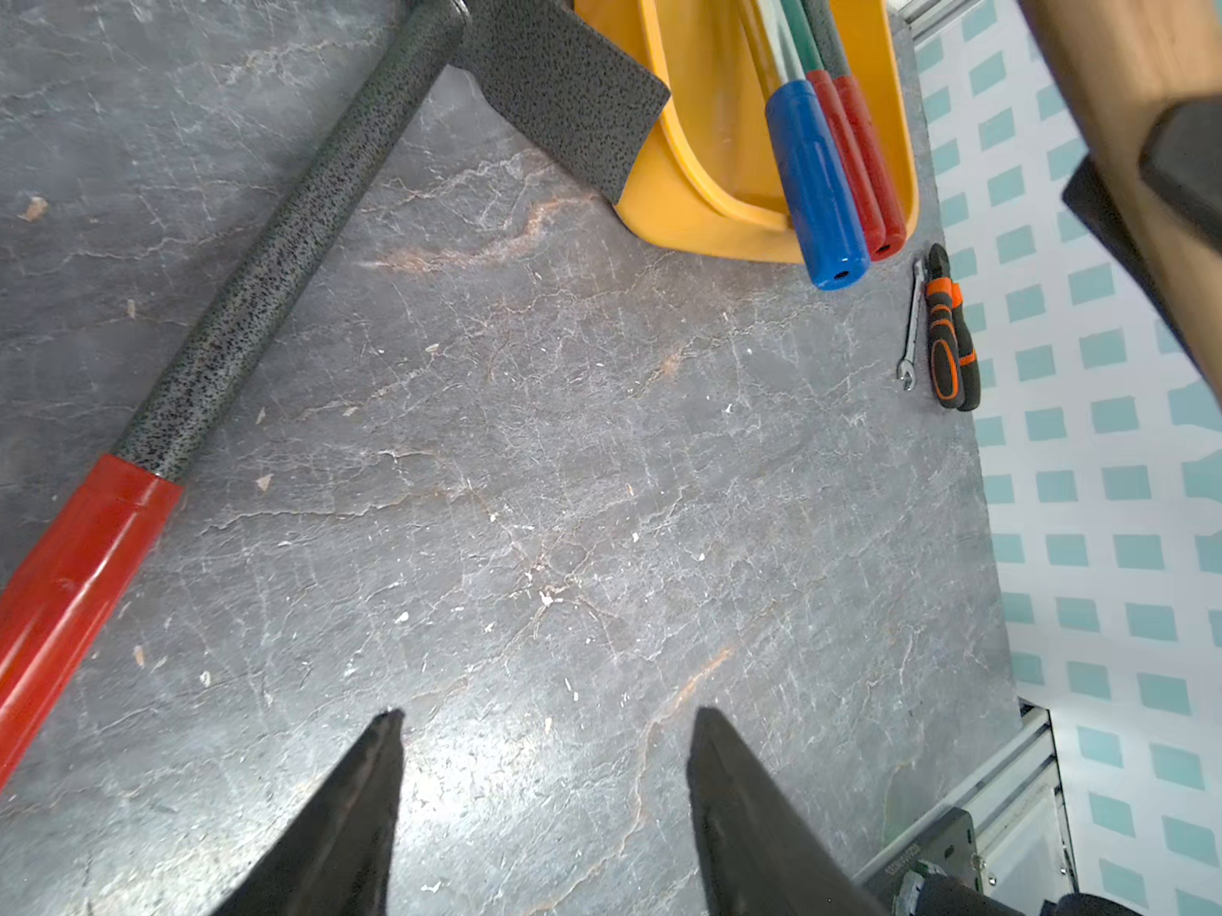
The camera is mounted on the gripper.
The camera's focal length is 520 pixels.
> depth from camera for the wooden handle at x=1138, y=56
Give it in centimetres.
12.9 cm
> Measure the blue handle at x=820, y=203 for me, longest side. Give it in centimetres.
11.5 cm
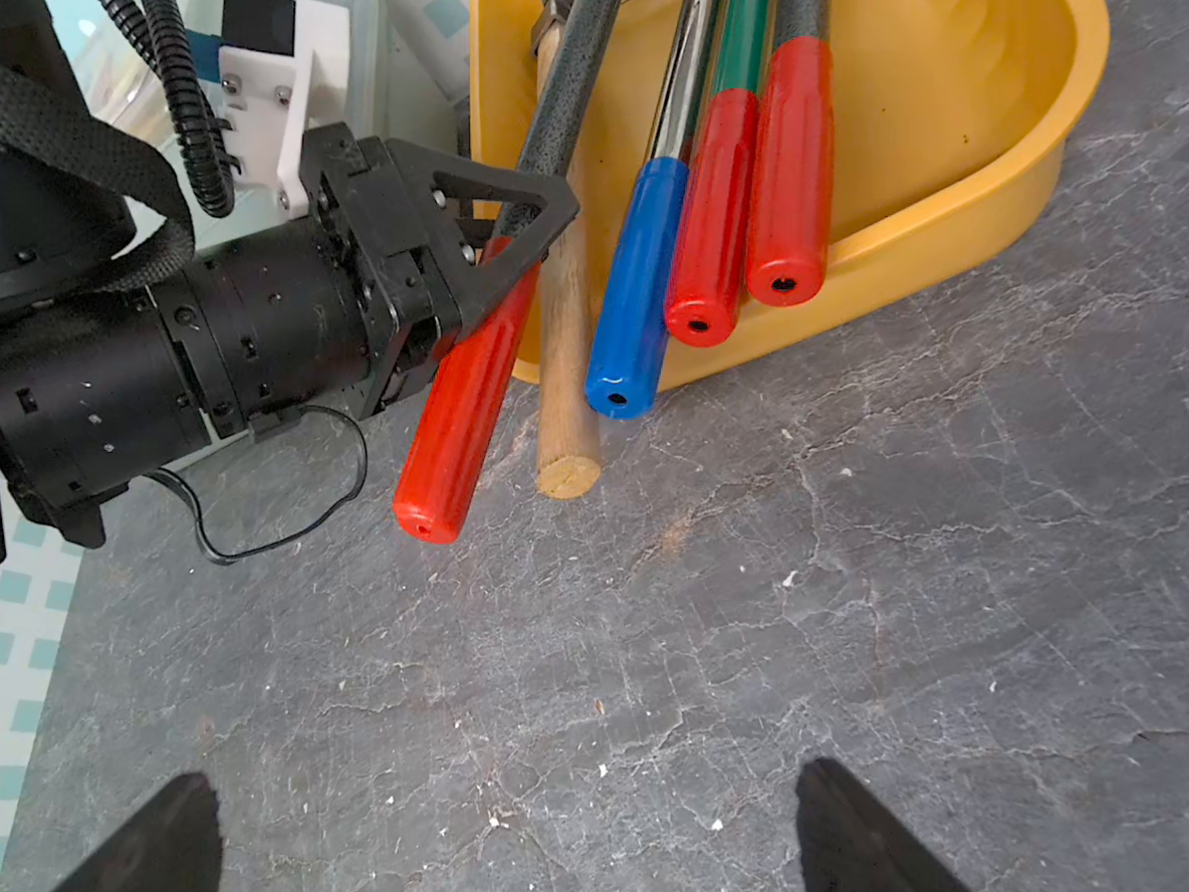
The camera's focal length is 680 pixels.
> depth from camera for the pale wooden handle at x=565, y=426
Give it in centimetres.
24.4 cm
